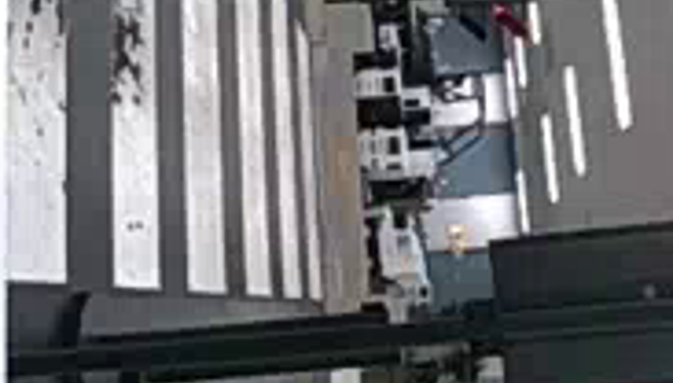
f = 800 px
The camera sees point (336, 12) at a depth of 7.34 m.
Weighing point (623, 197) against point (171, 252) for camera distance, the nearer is point (171, 252).
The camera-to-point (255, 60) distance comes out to 4.99 m.
